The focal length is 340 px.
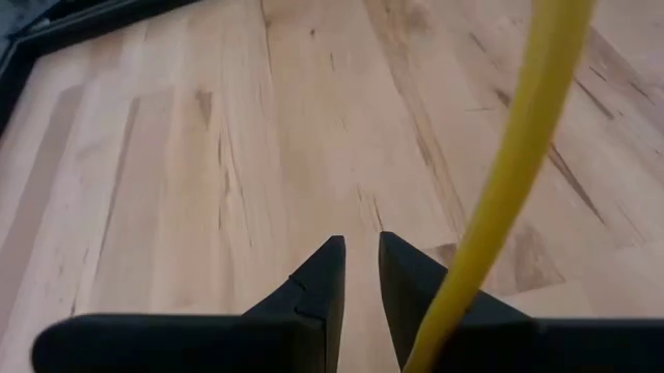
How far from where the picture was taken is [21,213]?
0.846 feet

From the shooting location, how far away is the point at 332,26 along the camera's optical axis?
281 millimetres

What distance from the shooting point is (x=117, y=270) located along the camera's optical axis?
212mm

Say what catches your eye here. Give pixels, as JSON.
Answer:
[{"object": "yellow cord", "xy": [515, 165]}]

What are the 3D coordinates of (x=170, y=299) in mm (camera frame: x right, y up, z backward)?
(-95, -64, -194)

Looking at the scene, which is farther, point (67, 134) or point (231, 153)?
point (67, 134)

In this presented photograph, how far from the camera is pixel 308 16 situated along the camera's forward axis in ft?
0.967

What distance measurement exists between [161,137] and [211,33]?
4.79 inches

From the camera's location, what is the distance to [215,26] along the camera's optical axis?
1.054 ft

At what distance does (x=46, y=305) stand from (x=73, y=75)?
0.803ft

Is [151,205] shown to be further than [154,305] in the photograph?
Yes

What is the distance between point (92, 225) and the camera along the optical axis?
23.6 centimetres

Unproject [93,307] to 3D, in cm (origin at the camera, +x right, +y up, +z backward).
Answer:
(-14.7, -7.2, -20.3)

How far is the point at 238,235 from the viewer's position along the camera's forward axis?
0.205 meters

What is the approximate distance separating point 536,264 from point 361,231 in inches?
3.45

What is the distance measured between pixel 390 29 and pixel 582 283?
21.3 cm

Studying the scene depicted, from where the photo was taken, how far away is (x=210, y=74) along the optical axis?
11.32 inches

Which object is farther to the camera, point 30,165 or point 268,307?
point 30,165
